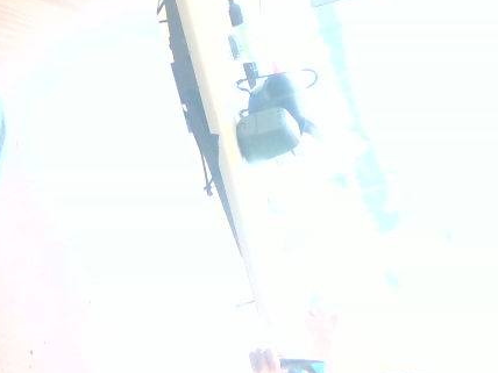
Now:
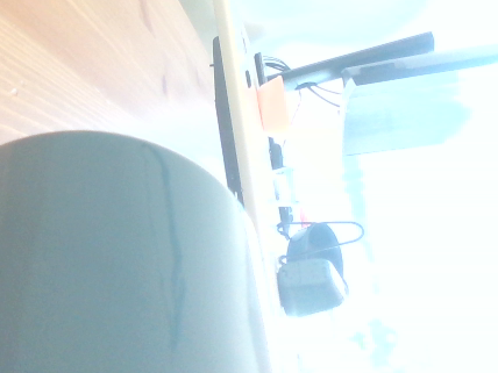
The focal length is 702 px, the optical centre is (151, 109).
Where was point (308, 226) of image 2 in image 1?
[267, 78]
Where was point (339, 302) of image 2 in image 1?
[295, 145]
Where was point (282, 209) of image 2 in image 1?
[246, 66]
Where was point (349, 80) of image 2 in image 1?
out of view
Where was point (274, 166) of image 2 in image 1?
[235, 26]
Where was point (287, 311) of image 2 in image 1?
[248, 160]
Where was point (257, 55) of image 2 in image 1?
out of view
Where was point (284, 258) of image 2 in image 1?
[245, 112]
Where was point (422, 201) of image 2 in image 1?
[399, 41]
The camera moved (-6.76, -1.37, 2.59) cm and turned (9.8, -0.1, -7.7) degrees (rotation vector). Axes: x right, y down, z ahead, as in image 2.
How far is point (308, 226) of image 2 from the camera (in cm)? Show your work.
Match in image 1: (267, 78)
Lens distortion: small
Without the rotation = (267, 78) rotated by (-9.8, 0.1, 7.7) degrees = (264, 214)
Shift in x = 264 - 308 = -44 px
Pixels from centre = 264 - 151 = 113 px
Depth = (focal length * move right - pixels from centre * move ahead) / shift = (702 * (-6.76) - 113 * 2.59) / (-44) = (-4745.52 - 292.67) / (-44) = -5038.19 / (-44) = 114.5 cm
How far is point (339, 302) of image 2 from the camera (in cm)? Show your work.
Match in image 1: (295, 145)
Lens distortion: small
Without the rotation = (295, 145) rotated by (-9.8, 0.1, 7.7) degrees = (286, 287)
Shift in x = 286 - 339 = -53 px
Pixels from centre = 286 - 151 = 135 px
Depth = (focal length * move right - pixels from centre * move ahead) / shift = (702 * (-6.76) - 135 * 2.59) / (-53) = (-4745.52 - 349.65) / (-53) = -5095.17 / (-53) = 96.1 cm
